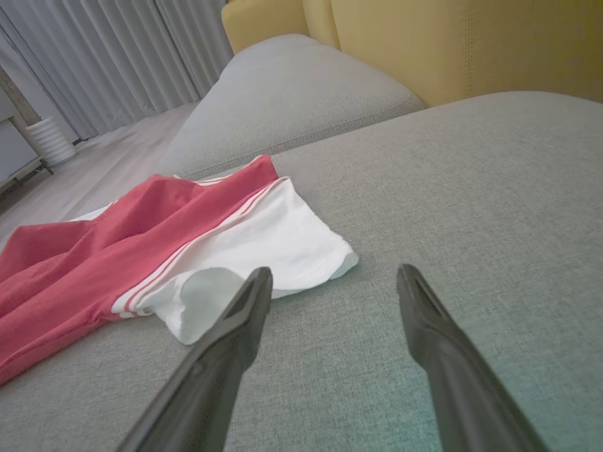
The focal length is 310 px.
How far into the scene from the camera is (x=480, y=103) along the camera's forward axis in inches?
14.25

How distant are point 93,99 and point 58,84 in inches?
12.87

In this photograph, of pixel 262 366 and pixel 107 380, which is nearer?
pixel 262 366

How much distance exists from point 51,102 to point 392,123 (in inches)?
164.08

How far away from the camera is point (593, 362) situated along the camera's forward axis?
10.6 centimetres

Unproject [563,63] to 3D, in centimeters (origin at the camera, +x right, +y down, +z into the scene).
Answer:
(40.0, -25.1, 44.5)

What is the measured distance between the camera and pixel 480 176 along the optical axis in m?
0.220

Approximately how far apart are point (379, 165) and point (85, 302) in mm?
244

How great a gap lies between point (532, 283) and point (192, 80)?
12.457ft

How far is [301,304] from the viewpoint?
173 millimetres

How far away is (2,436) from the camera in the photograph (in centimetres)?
16.5

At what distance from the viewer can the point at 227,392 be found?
0.070 metres

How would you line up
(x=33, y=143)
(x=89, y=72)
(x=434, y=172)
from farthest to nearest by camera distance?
1. (x=89, y=72)
2. (x=33, y=143)
3. (x=434, y=172)

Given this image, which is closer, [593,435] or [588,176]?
[593,435]

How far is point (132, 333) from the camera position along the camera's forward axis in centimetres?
19.3

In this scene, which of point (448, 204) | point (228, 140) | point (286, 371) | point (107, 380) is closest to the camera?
point (286, 371)

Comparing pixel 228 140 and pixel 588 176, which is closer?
pixel 588 176

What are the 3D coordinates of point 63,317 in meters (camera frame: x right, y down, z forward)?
(-0.154, 0.060, 0.207)

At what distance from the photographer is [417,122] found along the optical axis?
0.351 m

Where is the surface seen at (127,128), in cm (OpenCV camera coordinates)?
(-176.6, -99.1, 339.3)

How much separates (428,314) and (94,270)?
0.226m

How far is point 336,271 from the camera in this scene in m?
0.177

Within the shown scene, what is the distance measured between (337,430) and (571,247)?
0.151 m
